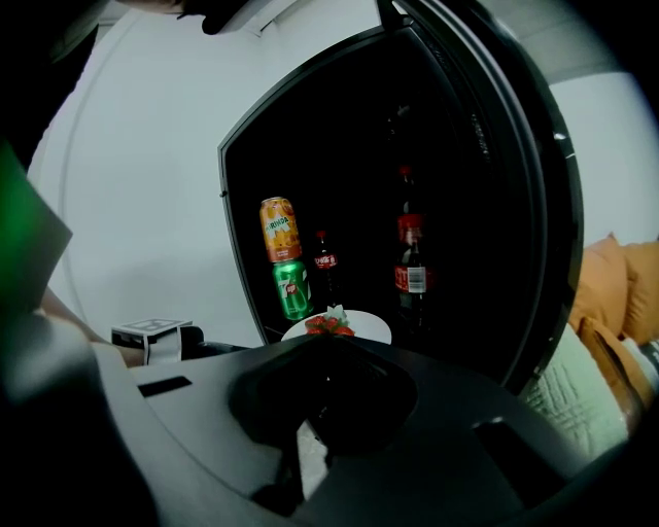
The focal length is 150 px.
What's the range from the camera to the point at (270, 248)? Roughly 25.5 cm.
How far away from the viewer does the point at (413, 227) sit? Approximately 17.0 cm.
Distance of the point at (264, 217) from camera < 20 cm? no
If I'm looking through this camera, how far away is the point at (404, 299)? 18.4 cm.
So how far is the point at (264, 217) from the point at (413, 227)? 22.7 cm
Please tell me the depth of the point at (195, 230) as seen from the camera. Maybe 44.5 cm.
